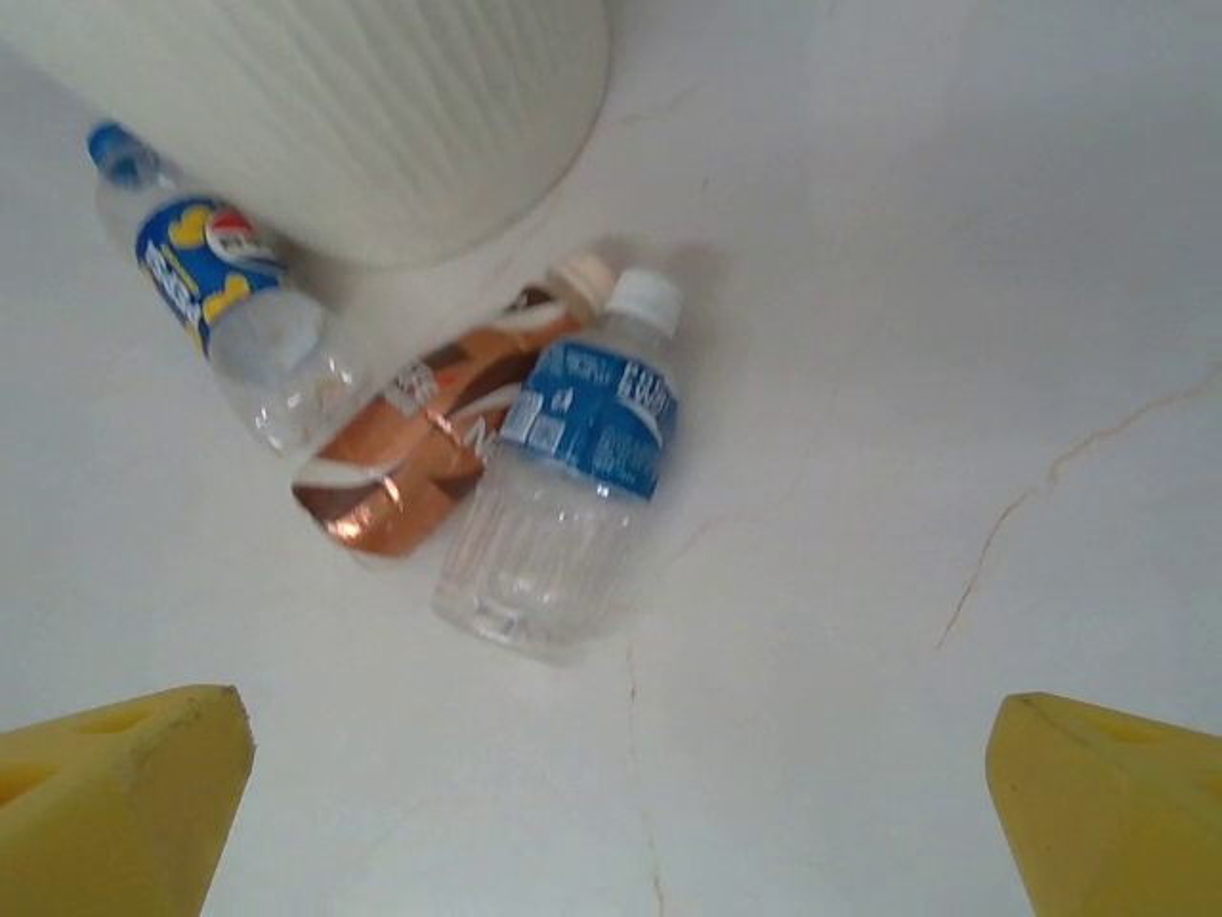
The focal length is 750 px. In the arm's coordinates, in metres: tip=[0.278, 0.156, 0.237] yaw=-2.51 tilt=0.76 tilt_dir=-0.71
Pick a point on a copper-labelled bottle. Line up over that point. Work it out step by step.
Copper-labelled bottle: at (430, 449)
Spot straight below the gripper: (734, 683)
Error right in the picture: about -0.113 m
Error up in the picture: about 0.090 m
Picture right, in the arm's axes = (cos(yaw), sin(yaw)) = (cos(-2.51), sin(-2.51)) = (-0.807, -0.590)
Picture up, in the arm's axes = (-sin(yaw), cos(yaw)) = (0.590, -0.807)
Move = error right * picture right + error up * picture up = -0.113 * (-0.807, -0.590) + 0.090 * (0.590, -0.807) = (0.144, -0.006) m
Goal = tip + move = (0.278, 0.156) + (0.144, -0.006) = (0.422, 0.150) m
Length of the move = sqrt(0.144^2 + (-0.006)^2) = 0.144 m
Lined up before moving (within 0.02 m)? 0.144 >= 0.02, so no
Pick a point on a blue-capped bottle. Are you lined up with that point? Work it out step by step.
Blue-capped bottle: at (210, 287)
Spot straight below the gripper: (734, 683)
Error right in the picture: about -0.223 m
Error up in the picture: about 0.171 m
Picture right, in the arm's axes = (cos(yaw), sin(yaw)) = (cos(-2.51), sin(-2.51)) = (-0.807, -0.590)
Picture up, in the arm's axes = (-sin(yaw), cos(yaw)) = (0.590, -0.807)
Move = error right * picture right + error up * picture up = -0.223 * (-0.807, -0.590) + 0.171 * (0.590, -0.807) = (0.281, -0.006) m
Goal = tip + move = (0.278, 0.156) + (0.281, -0.006) = (0.559, 0.150) m
Length of the move = sqrt(0.281^2 + (-0.006)^2) = 0.281 m
Lined up (within 0.02 m)? 0.281 >= 0.02, so no
